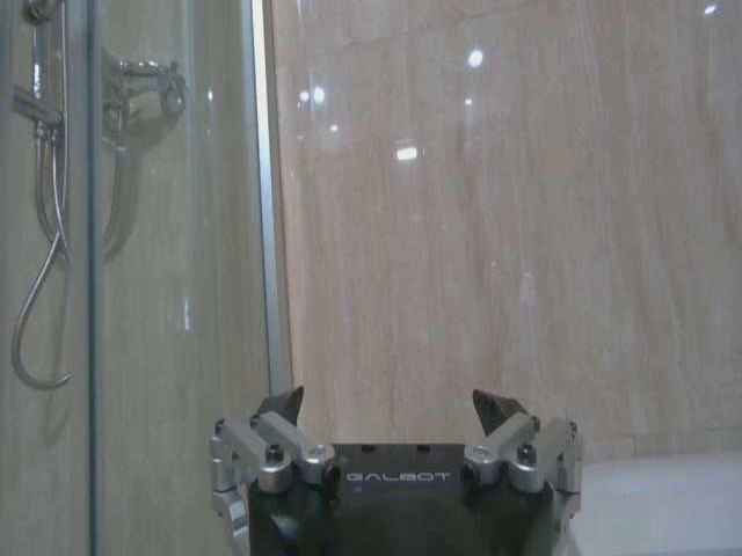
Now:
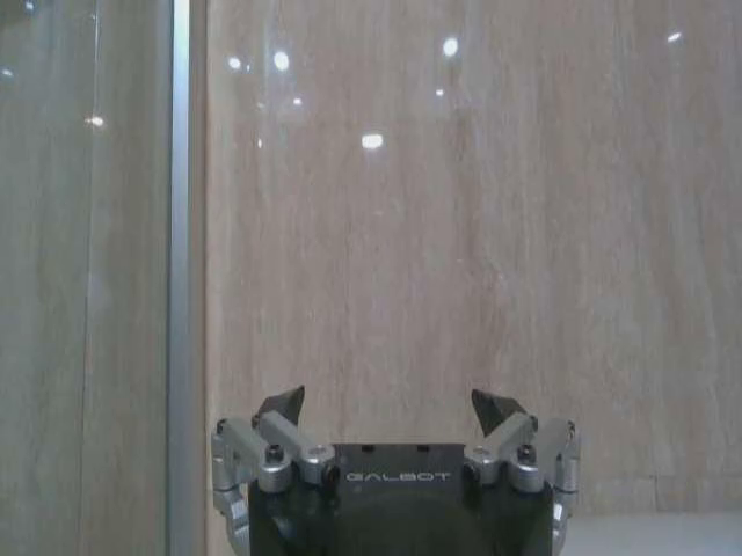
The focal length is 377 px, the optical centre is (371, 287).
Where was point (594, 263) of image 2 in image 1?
[577, 276]
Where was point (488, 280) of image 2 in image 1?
[494, 297]
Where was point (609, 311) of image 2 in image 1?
[591, 311]
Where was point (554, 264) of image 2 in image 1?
[545, 280]
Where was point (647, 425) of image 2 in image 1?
[625, 397]
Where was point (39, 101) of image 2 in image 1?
[168, 202]
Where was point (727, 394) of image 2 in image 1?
[689, 368]
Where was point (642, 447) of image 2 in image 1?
[622, 415]
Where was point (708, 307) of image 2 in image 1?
[672, 301]
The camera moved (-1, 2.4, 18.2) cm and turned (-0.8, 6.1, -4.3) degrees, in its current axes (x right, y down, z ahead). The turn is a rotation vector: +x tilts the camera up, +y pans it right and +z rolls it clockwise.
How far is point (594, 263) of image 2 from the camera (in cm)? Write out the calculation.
In image 1: (577, 276)
Lens distortion: small
With the camera's turn undone = (577, 276) rotated by (0.8, -6.1, 4.3) degrees = (528, 285)
Shift in x = 528 - 594 = -66 px
Pixels from centre = 528 - 371 = 157 px
Depth = (focal length * move right - pixels from centre * move ahead) / shift = (377 * (-1) - 157 * 18.2) / (-66) = (-377 - 2857.4) / (-66) = -3234.4 / (-66) = 49.0 cm
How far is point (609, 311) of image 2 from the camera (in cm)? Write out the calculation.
In image 1: (591, 311)
Lens distortion: small
With the camera's turn undone = (591, 311) rotated by (0.8, -6.1, 4.3) degrees = (538, 319)
Shift in x = 538 - 609 = -71 px
Pixels from centre = 538 - 371 = 167 px
Depth = (focal length * move right - pixels from centre * move ahead) / shift = (377 * (-1) - 167 * 18.2) / (-71) = (-377 - 3039.4) / (-71) = -3416.4 / (-71) = 48.1 cm
